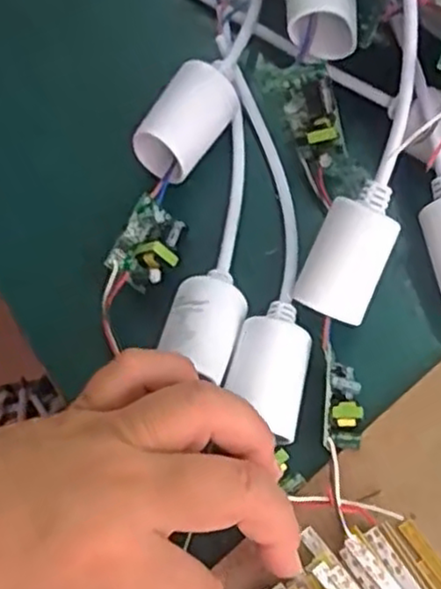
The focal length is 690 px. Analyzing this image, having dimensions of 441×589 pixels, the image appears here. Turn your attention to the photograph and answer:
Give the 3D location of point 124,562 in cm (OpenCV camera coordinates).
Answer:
(-2.7, 7.6, 19.2)

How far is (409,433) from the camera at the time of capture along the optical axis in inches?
10.22

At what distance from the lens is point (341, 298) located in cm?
27.2

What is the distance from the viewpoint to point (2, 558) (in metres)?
0.191

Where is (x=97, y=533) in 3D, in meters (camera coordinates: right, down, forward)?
(-0.034, 0.067, 0.192)

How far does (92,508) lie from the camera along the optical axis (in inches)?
7.70

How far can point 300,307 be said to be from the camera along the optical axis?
0.897 feet

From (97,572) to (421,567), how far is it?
4.73 inches

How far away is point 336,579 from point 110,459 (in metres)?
0.093

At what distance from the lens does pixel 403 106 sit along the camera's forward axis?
0.266 m

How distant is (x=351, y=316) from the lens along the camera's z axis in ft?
0.898

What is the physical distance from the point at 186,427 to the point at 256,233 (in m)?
0.113

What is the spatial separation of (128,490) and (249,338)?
3.22 inches

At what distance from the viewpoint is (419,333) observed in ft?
0.918

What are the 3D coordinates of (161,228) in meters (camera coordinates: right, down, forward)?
(-0.022, -0.024, 0.297)

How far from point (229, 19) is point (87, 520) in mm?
237

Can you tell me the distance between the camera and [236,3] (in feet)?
1.115
